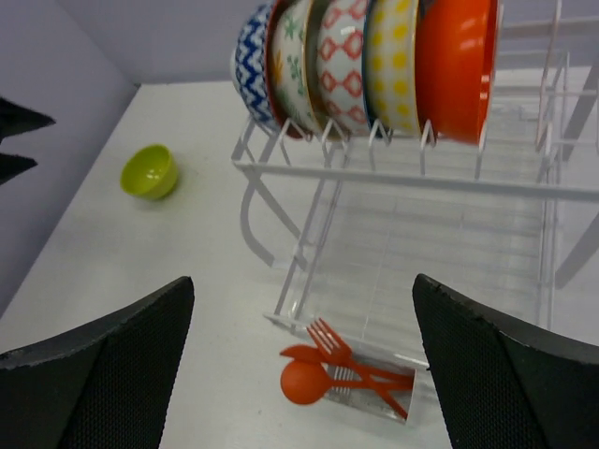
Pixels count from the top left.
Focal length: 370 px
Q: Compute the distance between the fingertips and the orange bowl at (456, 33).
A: About 0.171 m.
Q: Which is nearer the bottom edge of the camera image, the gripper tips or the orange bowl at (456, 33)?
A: The gripper tips.
